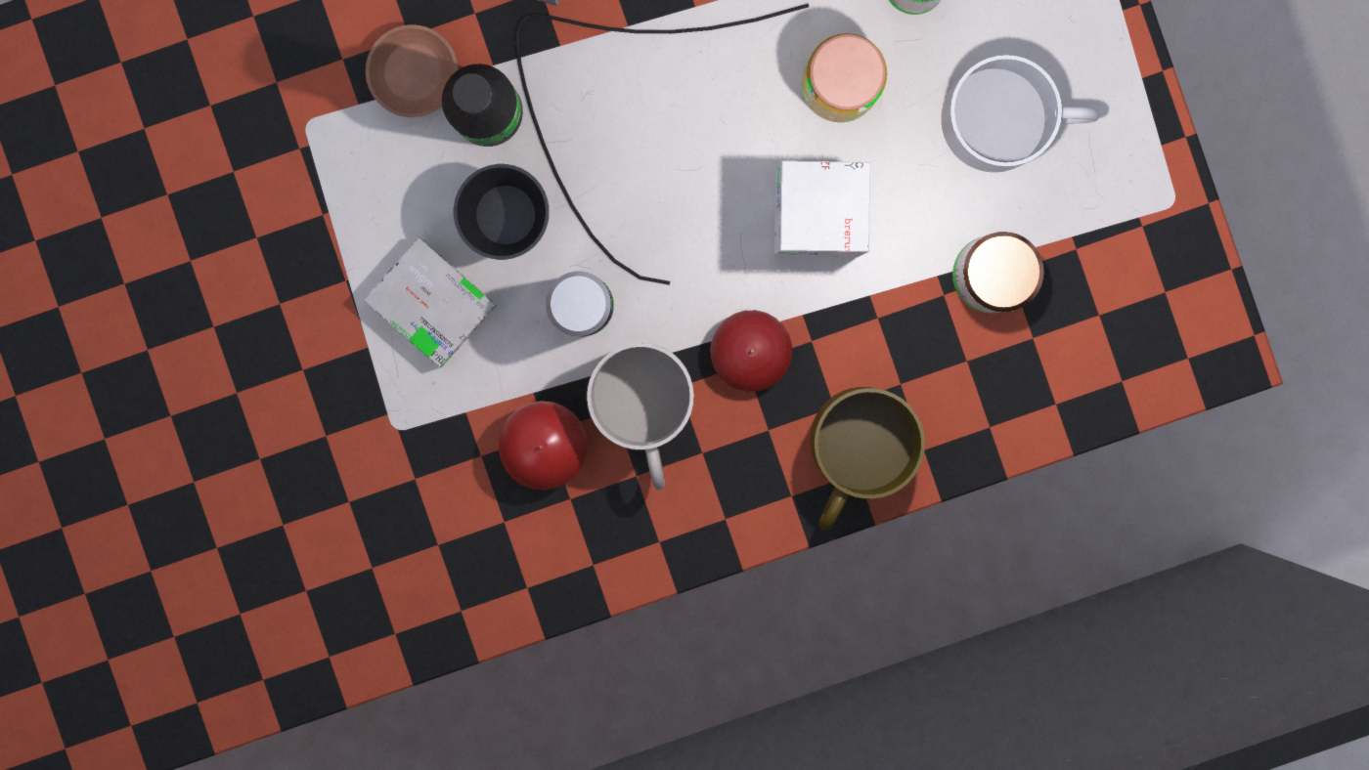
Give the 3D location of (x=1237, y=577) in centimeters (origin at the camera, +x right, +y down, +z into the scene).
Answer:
(53.5, 18.6, 342.9)

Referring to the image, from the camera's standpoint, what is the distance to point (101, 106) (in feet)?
9.903

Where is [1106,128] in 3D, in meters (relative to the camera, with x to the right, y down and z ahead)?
(0.359, -0.219, 3.019)

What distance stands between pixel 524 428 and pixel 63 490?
1.329 feet

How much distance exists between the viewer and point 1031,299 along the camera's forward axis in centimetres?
290.2

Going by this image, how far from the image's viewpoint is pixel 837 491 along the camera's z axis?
2.994m

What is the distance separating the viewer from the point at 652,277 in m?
3.020

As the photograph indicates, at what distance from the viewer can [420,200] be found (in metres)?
3.019

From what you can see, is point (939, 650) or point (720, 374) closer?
point (720, 374)

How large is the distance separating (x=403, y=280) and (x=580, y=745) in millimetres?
866

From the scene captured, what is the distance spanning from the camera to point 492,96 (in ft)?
9.237

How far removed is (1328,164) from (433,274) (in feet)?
3.752

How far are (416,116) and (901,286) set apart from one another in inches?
17.18

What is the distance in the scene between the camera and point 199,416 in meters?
3.022

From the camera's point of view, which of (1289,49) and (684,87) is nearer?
(684,87)

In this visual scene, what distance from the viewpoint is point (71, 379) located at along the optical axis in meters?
3.021
